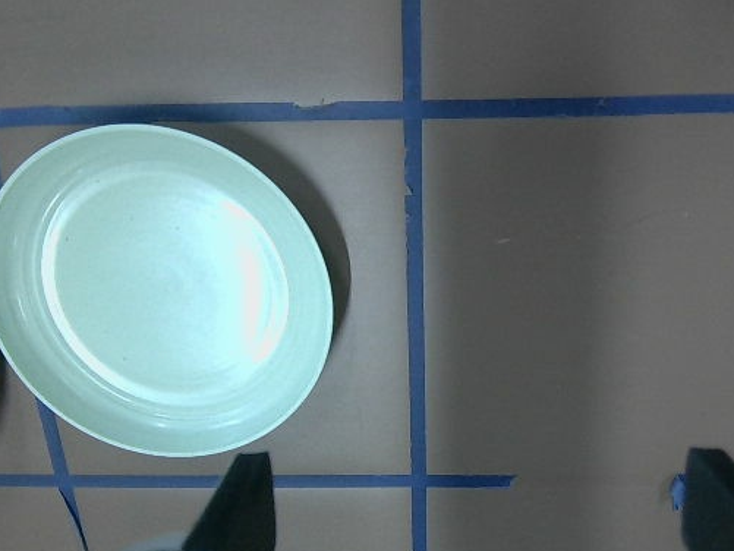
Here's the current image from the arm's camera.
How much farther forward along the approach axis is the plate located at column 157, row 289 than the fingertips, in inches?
Roughly 9.4 inches
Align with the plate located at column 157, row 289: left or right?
Left
